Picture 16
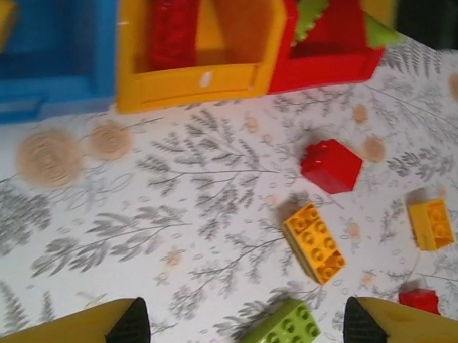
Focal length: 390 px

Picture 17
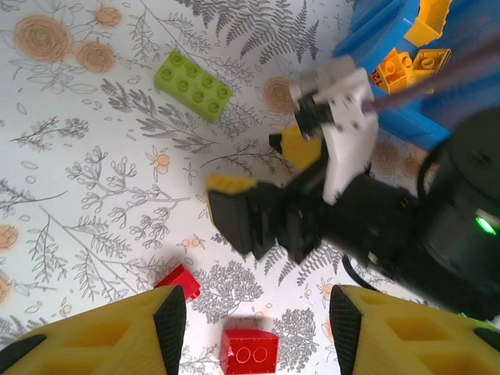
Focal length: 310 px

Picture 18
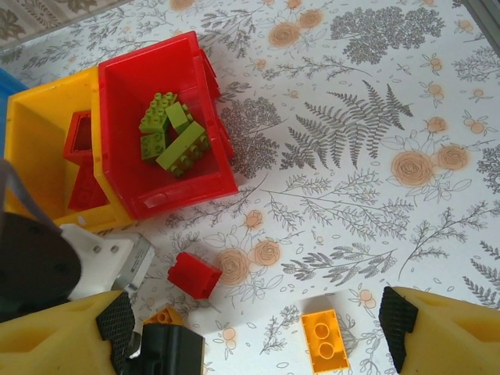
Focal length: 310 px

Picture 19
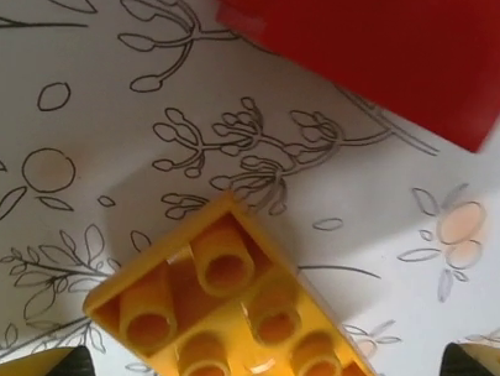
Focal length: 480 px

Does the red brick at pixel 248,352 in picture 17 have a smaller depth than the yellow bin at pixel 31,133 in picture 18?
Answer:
yes
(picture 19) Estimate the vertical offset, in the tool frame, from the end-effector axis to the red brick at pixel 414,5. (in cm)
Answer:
6.7 centimetres up
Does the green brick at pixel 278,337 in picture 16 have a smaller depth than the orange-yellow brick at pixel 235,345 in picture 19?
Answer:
no
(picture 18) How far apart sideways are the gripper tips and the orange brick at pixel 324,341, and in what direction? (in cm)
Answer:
6.3 centimetres to the right
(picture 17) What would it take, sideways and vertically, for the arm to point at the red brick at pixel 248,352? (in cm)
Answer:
0.6 centimetres to the left; 17.3 centimetres down
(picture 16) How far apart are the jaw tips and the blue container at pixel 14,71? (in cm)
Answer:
around 24.9 centimetres
